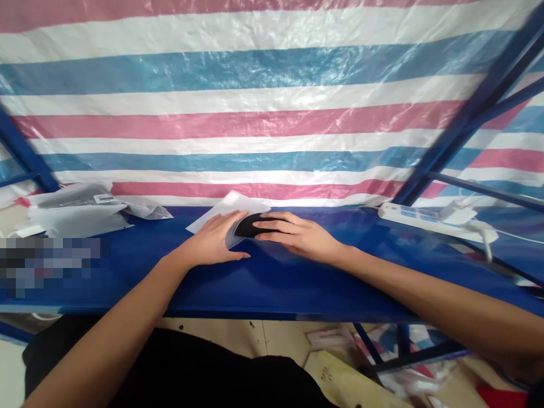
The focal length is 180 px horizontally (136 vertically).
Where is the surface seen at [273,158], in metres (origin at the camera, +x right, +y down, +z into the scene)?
(0.001, -0.180, 0.544)

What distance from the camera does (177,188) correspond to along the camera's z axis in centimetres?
57.1

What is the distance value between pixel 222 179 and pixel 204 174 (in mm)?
61

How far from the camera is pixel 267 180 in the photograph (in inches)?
23.35

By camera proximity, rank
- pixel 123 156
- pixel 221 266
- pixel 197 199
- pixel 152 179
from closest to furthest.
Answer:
1. pixel 221 266
2. pixel 123 156
3. pixel 152 179
4. pixel 197 199

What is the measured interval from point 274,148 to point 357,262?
398 millimetres

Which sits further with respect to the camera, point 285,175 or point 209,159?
point 285,175

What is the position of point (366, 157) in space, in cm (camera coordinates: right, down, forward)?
(24.5, -16.7, 56.1)

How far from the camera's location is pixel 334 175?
0.593 meters

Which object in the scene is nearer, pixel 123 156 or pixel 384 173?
pixel 123 156

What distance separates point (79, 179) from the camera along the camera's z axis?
0.464 metres

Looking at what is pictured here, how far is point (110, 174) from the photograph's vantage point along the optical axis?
0.482 m

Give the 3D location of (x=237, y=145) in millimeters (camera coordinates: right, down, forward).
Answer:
(-97, -218, 486)

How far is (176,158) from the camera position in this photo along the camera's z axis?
47.8 cm

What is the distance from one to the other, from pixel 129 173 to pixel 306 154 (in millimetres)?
565

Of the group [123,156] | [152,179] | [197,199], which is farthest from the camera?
[197,199]

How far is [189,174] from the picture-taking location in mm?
534

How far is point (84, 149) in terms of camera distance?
1.349ft

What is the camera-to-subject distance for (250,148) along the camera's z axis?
1.644ft

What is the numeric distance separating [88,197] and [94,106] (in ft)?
0.990

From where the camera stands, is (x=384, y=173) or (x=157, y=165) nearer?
(x=157, y=165)

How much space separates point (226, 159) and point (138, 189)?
36.1cm

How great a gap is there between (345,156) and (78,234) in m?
0.741
